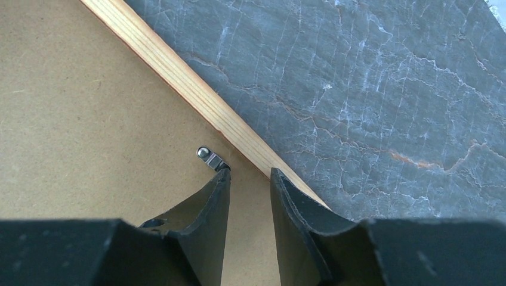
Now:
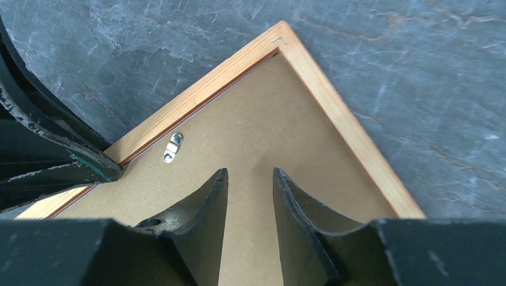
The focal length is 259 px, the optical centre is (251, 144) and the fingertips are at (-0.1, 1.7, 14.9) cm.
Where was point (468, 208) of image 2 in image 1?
[311, 158]
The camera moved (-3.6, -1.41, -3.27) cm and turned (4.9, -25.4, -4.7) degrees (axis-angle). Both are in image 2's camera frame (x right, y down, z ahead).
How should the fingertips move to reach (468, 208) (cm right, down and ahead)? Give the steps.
In image 1: (311, 158)
Lens distortion: small, but there's too little parallax to triangulate reliably
Estimated depth ≈ 18.0 cm
Right of the camera ≈ 15.3 cm
Down from the camera ≈ 4.6 cm
From the fingertips = (right, down, depth) - fingertips = (15.3, 4.6, 18.0) - (-0.1, 1.7, 14.9) = (15.4, 2.9, 3.1) cm
Between the fingers? no
